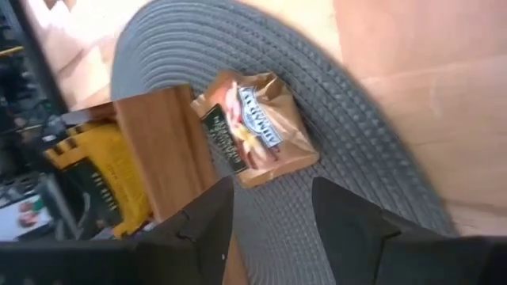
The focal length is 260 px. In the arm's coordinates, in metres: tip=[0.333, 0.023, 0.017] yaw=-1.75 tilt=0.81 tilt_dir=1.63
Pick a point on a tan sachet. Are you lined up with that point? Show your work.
Tan sachet: at (245, 108)
Where the gripper would land if it went straight down: (297, 172)
Gap right in the picture: about -0.032 m
Gap up in the picture: about 0.024 m
Picture right, in the arm's axes = (cos(yaw), sin(yaw)) = (cos(-1.75), sin(-1.75)) = (-0.178, -0.984)
Picture up, in the arm's axes = (-sin(yaw), cos(yaw)) = (0.984, -0.178)
Move = gap right * picture right + gap up * picture up = -0.032 * (-0.178, -0.984) + 0.024 * (0.984, -0.178) = (0.029, 0.027) m
Target = tip + move = (0.333, 0.023) + (0.029, 0.027) = (0.362, 0.050) m
Length of the move = sqrt(0.029^2 + 0.027^2) = 0.040 m
Lined up (within 0.02 m)? 0.040 >= 0.02, so no
